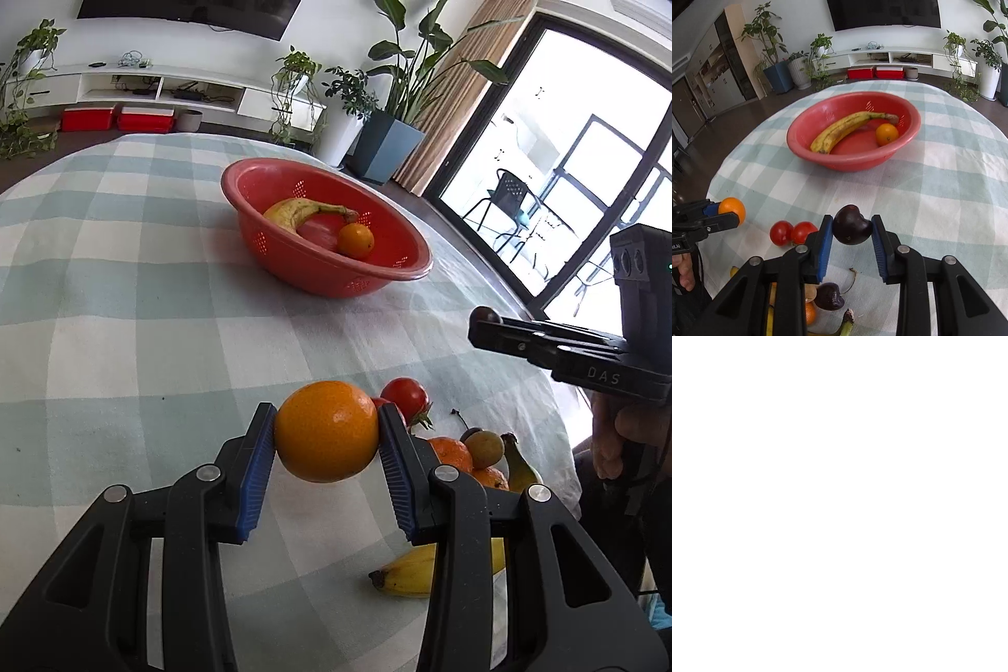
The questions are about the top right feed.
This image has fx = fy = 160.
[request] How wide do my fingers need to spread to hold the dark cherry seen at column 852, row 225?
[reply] 0.030 m
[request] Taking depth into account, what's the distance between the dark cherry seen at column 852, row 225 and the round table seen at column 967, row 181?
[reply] 0.175 m
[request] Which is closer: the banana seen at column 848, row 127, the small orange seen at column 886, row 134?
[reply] the small orange
